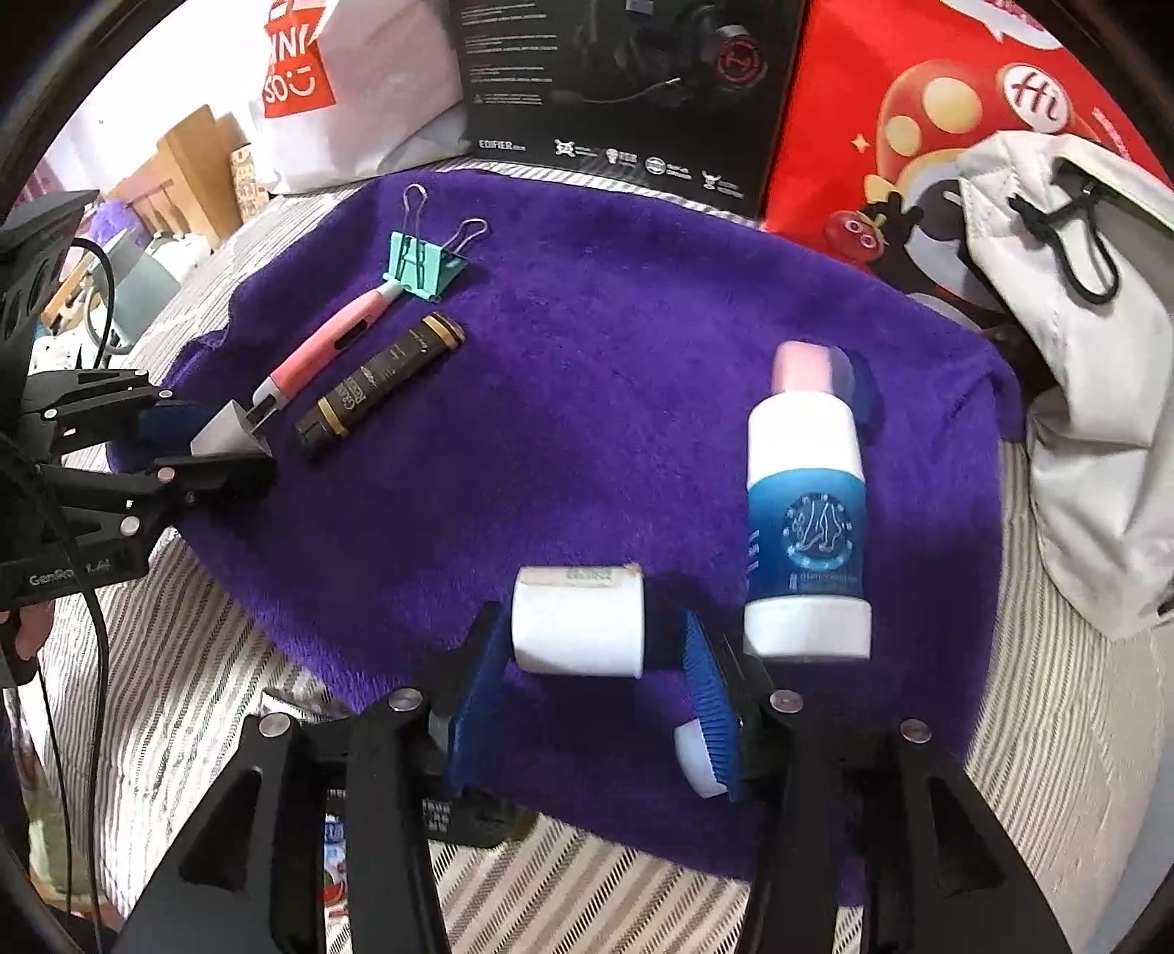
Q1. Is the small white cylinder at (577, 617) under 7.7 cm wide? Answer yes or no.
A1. Yes

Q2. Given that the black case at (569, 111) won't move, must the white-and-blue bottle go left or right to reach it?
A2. Left

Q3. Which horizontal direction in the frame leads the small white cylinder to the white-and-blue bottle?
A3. Right

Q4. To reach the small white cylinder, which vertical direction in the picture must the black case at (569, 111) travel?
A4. Down

